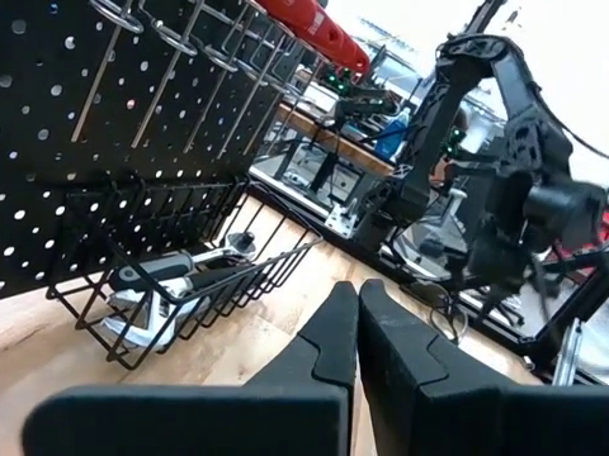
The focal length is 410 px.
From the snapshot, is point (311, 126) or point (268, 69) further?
point (311, 126)

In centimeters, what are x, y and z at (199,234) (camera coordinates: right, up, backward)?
(-11.3, -0.8, -45.3)

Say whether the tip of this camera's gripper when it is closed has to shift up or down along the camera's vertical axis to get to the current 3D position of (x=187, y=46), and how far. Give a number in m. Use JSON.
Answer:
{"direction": "up", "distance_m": 0.123}

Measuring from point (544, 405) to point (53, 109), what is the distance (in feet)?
0.83

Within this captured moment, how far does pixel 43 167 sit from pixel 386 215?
55.3 cm

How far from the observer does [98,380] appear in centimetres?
26.8

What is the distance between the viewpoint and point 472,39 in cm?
63.7

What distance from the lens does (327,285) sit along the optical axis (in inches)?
22.56

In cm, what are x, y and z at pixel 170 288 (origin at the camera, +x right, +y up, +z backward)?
(-11.0, -5.0, -34.3)

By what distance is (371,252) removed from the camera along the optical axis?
72.8 centimetres

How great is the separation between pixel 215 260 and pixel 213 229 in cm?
4.4

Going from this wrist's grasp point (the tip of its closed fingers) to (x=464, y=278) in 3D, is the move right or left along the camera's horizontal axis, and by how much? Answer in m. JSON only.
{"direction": "right", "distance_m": 0.192}

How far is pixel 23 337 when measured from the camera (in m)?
0.27

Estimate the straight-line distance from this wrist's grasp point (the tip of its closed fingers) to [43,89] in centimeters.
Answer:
19.9

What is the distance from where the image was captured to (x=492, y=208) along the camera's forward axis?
505mm

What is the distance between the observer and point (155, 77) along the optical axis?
26.8 cm

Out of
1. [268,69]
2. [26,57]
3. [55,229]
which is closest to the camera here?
[26,57]

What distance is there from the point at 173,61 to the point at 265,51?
103mm

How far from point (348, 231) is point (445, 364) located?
0.70 metres

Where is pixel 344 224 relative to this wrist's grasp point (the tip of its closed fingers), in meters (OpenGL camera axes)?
(0.062, 0.026, -0.673)

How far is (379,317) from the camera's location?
8.2 cm

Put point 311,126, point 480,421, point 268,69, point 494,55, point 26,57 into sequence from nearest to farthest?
point 480,421, point 26,57, point 268,69, point 494,55, point 311,126

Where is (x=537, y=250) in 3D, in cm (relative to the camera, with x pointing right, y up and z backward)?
(27.3, -2.6, -46.8)

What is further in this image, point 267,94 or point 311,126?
point 311,126

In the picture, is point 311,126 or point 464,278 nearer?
point 464,278

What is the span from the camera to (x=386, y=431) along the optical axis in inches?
2.96

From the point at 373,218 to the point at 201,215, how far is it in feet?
1.21
